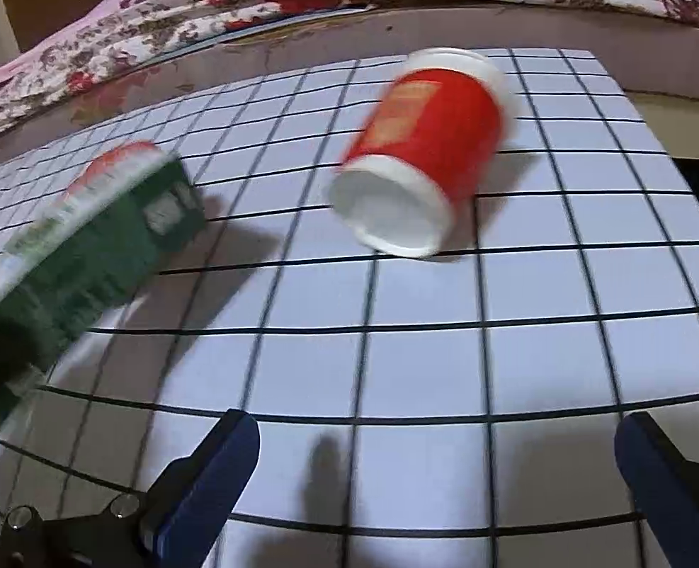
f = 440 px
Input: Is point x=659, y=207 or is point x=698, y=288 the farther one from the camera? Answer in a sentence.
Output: Of point x=659, y=207 and point x=698, y=288, the one farther from the camera is point x=659, y=207.
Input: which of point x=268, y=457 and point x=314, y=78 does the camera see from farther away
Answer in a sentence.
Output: Of point x=268, y=457 and point x=314, y=78, the one sitting further away is point x=314, y=78.
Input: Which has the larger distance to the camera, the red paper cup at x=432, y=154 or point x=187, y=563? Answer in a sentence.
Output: Of the red paper cup at x=432, y=154 and point x=187, y=563, the one farther from the camera is the red paper cup at x=432, y=154.
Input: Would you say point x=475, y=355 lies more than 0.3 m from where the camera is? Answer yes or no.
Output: No
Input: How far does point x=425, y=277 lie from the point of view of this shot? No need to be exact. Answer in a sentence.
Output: From the viewpoint of this photo, point x=425, y=277 is 0.18 m away.
